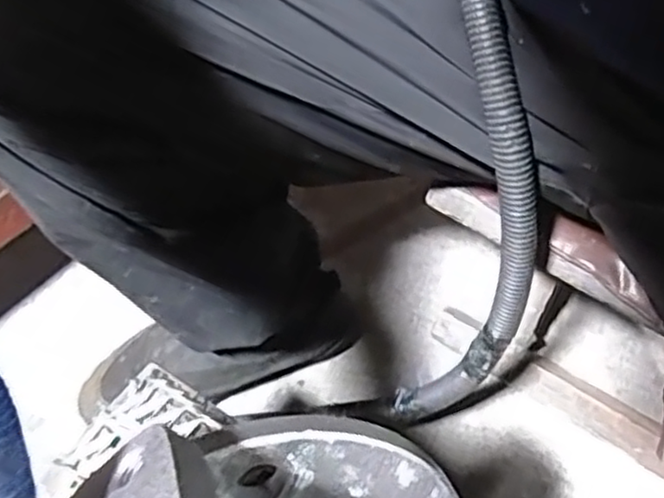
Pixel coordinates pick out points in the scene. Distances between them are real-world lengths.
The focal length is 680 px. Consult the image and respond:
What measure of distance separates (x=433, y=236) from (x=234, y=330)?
268mm

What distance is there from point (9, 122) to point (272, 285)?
0.716 feet

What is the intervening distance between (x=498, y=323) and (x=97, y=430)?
24.5 centimetres

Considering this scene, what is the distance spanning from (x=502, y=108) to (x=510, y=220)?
0.231ft

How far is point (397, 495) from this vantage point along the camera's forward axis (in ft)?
0.941

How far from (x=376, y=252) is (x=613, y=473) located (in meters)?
0.310

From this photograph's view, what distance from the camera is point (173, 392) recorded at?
44.9cm

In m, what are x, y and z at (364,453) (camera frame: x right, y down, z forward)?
(0.015, 0.078, 0.277)

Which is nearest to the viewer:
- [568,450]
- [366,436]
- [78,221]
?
[366,436]

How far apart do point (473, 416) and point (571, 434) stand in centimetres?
8.7

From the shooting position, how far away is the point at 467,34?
345 millimetres

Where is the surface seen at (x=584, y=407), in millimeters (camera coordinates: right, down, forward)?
(220, 137, 577)

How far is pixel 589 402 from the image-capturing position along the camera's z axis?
1.886 ft

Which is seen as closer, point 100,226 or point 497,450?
point 100,226

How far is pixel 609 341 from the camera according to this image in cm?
63.4

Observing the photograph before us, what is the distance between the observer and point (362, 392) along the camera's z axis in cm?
65.4

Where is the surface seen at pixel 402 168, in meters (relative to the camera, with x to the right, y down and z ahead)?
(0.048, -0.052, 0.436)

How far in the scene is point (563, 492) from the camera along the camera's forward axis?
57.0 cm

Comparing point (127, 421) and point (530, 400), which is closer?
point (127, 421)

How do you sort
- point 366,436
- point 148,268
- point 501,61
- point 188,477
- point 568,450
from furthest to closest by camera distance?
point 568,450, point 148,268, point 501,61, point 366,436, point 188,477

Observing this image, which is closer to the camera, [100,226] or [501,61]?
[501,61]

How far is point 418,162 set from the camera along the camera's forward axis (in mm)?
422

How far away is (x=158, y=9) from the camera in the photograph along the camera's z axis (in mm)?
345
